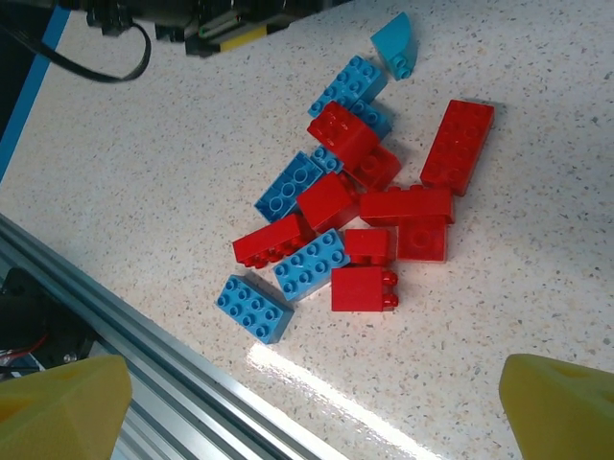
how much do we shift the wrist sideways to center the fingers on the blue brick at (278, 201)
(Unit: cm)
3 to the left
After a 8 cm push forward along its pointing axis, is the end effector still shy of the light-blue studded plastic brick at (303, 272)?
Yes.
